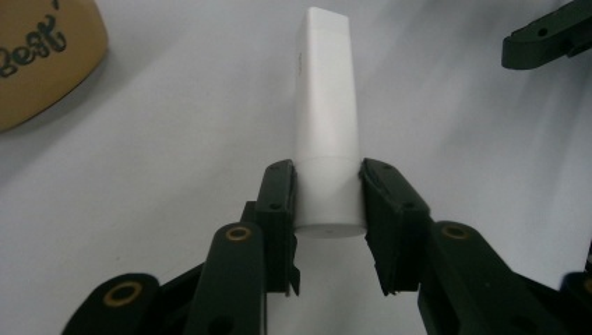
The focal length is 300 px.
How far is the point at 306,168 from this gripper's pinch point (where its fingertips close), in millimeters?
31

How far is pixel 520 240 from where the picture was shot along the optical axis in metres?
0.151

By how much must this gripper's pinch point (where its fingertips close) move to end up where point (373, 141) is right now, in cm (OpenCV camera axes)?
(3.1, -2.1, 4.5)

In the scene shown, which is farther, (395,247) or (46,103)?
(46,103)

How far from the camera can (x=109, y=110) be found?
5.57 inches

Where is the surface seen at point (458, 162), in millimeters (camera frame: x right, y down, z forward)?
(87, -3, 162)

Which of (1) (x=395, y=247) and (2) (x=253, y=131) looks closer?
(1) (x=395, y=247)

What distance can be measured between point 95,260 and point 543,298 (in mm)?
142

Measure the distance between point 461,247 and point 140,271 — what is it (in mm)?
115

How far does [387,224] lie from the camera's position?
0.073 metres

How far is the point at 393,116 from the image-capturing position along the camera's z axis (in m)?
0.166

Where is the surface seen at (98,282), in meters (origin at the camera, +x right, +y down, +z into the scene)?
(-0.077, 0.044, 0.116)

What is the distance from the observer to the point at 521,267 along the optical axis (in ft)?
0.479

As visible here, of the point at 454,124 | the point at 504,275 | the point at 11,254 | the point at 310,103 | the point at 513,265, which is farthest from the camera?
the point at 454,124

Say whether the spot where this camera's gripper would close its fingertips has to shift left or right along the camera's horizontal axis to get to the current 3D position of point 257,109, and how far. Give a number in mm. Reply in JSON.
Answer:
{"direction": "left", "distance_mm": 29}

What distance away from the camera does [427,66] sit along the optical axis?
0.603 feet

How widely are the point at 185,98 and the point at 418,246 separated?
0.417ft

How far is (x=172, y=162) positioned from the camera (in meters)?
0.138

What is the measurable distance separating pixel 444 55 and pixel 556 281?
0.450 feet

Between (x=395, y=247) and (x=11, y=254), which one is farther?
(x=11, y=254)

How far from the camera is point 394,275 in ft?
0.237

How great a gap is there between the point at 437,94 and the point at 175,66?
147 millimetres

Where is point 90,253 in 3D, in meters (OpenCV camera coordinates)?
(-0.082, 0.034, 0.119)

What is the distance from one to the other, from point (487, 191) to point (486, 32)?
0.379ft

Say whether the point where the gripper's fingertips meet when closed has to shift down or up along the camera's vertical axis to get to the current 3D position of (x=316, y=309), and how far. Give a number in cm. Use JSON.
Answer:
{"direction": "down", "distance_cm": 5.1}

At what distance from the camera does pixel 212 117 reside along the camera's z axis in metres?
0.149

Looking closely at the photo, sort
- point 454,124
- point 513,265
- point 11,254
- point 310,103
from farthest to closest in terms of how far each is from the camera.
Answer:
point 454,124 > point 513,265 > point 11,254 > point 310,103
